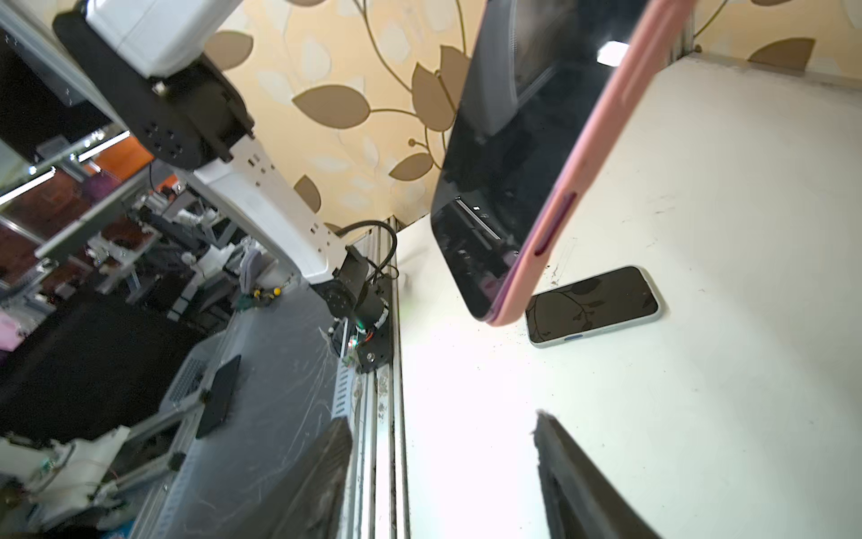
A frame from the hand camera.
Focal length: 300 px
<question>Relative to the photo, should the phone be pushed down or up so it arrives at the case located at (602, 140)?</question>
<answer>up</answer>
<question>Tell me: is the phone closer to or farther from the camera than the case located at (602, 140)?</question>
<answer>farther</answer>
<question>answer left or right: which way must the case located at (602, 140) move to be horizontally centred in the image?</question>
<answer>left</answer>
